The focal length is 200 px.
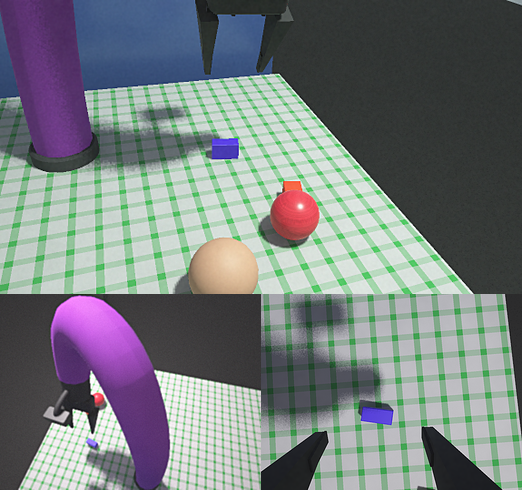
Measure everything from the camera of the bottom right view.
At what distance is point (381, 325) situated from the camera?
0.273 metres

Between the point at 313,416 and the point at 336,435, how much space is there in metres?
0.041

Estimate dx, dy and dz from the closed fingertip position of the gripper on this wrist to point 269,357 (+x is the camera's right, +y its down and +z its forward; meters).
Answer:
(-0.160, -0.077, 0.144)

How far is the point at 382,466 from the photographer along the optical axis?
262 millimetres

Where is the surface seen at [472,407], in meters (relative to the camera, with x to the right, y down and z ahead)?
(0.109, 0.022, 0.263)

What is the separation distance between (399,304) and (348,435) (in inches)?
7.66

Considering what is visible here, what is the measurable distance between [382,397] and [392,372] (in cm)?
3.7

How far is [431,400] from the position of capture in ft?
0.871

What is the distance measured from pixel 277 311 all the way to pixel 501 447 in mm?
361

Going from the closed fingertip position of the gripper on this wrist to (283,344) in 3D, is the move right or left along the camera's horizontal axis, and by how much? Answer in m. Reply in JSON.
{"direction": "left", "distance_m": 0.141}

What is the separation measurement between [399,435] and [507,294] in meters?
1.215

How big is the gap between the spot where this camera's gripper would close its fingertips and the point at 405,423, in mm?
138

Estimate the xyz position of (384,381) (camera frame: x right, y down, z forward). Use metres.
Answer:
(-0.009, -0.014, 0.268)

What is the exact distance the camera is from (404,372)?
26.8 centimetres

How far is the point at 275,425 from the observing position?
0.882ft

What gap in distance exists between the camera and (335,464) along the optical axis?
0.264 meters

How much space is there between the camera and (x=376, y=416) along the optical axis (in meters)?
0.241

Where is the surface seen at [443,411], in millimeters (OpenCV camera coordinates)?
(70, 27, 264)

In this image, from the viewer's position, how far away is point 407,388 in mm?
267

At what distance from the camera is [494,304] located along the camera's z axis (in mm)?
271

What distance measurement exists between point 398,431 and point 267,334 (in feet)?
0.747
